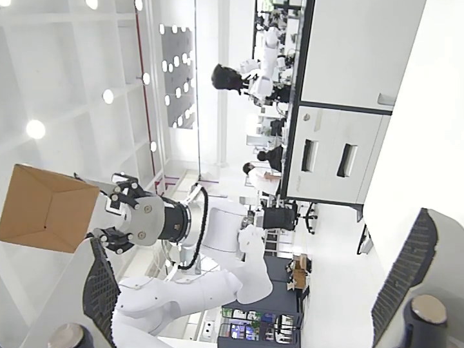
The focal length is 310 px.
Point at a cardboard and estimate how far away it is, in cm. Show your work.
Position in the image: (49, 207)
Endpoints: (39, 247), (57, 173)
Span in the image = √((57 - 39)² + (247 - 173)²) = 76 px
Physical span ≈ 8.2 cm
Depth = focal length · physical span / span in the image = 310 · 8.2 / 76 = 33.4 cm
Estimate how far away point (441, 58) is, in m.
0.505
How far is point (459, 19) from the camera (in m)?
0.461
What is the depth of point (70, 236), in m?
0.339
